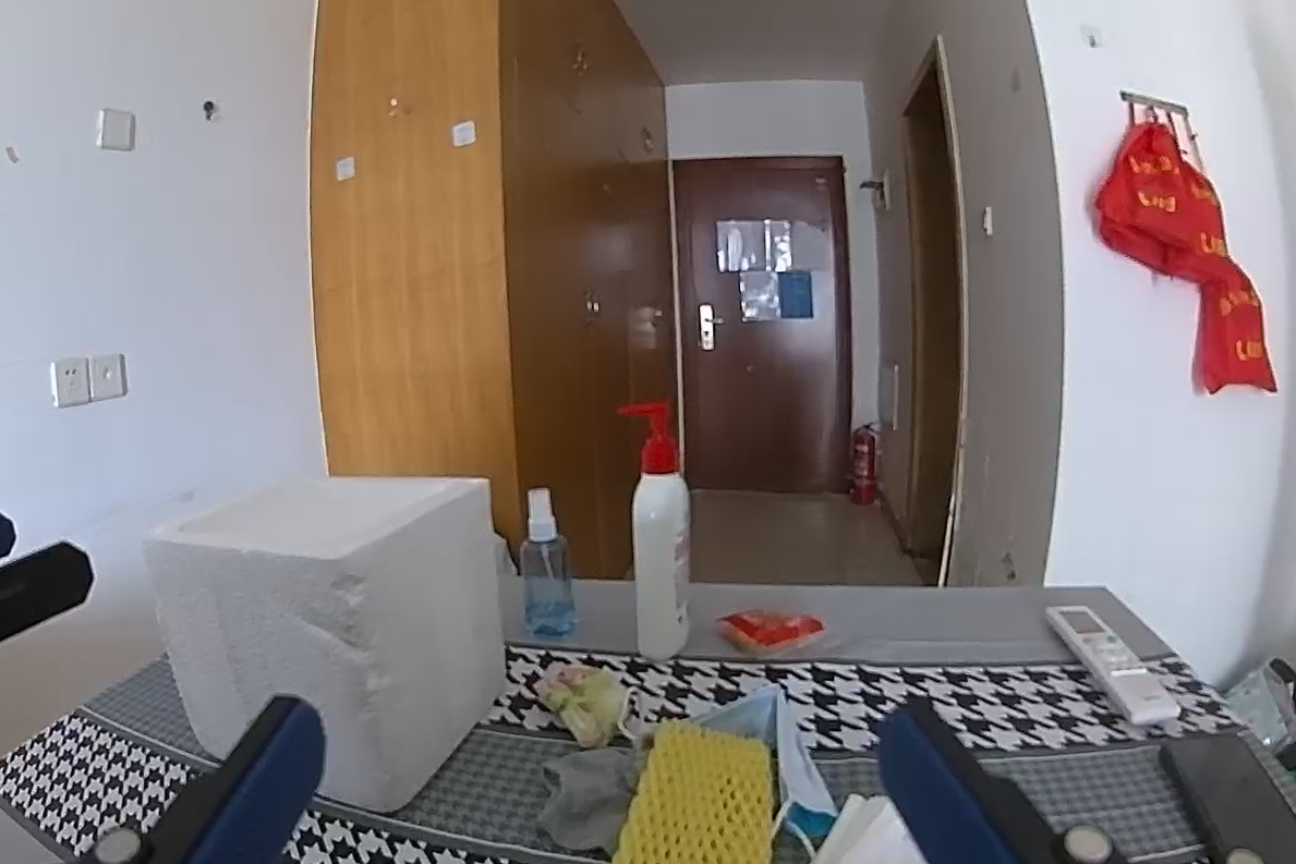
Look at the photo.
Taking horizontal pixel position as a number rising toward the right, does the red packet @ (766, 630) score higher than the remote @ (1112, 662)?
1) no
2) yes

1

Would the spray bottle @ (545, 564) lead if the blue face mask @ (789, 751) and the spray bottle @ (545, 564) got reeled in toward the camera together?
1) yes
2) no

2

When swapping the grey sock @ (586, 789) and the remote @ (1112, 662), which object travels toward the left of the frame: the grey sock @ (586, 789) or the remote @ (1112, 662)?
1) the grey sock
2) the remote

2

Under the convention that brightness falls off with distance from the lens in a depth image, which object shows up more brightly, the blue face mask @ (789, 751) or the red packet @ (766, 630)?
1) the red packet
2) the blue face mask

2

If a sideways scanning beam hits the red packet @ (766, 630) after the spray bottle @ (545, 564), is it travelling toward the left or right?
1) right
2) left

1

